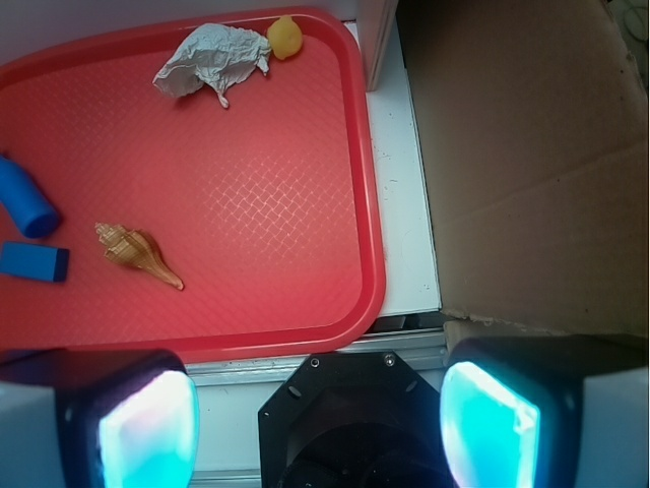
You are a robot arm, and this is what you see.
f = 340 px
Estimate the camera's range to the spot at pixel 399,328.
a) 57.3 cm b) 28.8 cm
b
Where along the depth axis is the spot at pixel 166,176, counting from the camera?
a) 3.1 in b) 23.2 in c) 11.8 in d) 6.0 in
c
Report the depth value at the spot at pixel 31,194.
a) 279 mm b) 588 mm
a
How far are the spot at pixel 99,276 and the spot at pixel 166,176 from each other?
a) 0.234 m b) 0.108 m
b
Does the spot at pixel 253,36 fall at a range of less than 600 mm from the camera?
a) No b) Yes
b
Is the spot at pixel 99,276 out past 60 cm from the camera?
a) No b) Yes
a
